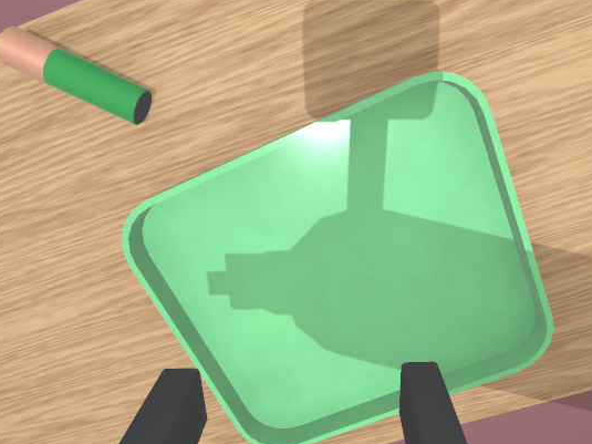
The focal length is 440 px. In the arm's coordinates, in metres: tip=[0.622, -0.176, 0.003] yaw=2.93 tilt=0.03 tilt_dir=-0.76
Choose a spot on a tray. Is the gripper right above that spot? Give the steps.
Tray: at (348, 264)
Going straight down, the gripper lands at: (319, 274)
Offset right in the picture ≈ 0.013 m
Offset up in the picture ≈ 0.005 m
Picture right, in the arm's axes = (cos(yaw), sin(yaw)) = (cos(2.93), sin(2.93)) = (-0.978, 0.210)
Picture up, in the arm's axes = (-sin(yaw), cos(yaw)) = (-0.210, -0.978)
Move = offset right * picture right + offset up * picture up = 0.013 * (-0.978, 0.210) + 0.005 * (-0.210, -0.978) = (-0.014, -0.002) m
Goal = tip + move = (0.622, -0.176) + (-0.014, -0.002) = (0.608, -0.178) m
Length of the move = sqrt((-0.014)^2 + (-0.002)^2) = 0.014 m
Lined up (within 0.02 m)? 0.014 < 0.02, so yes
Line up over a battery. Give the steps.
Battery: at (73, 74)
Going straight down, the gripper lands at: (319, 274)
Offset right in the picture ≈ -0.086 m
Offset up in the picture ≈ 0.084 m
Picture right, in the arm's axes = (cos(yaw), sin(yaw)) = (cos(2.93), sin(2.93)) = (-0.978, 0.210)
Picture up, in the arm's axes = (-sin(yaw), cos(yaw)) = (-0.210, -0.978)
Move = offset right * picture right + offset up * picture up = -0.086 * (-0.978, 0.210) + 0.084 * (-0.210, -0.978) = (0.066, -0.100) m
Goal = tip + move = (0.622, -0.176) + (0.066, -0.100) = (0.688, -0.276) m
Length of the move = sqrt(0.066^2 + (-0.100)^2) = 0.120 m
Lined up to begin with (within 0.02 m)? 0.120 >= 0.02, so no
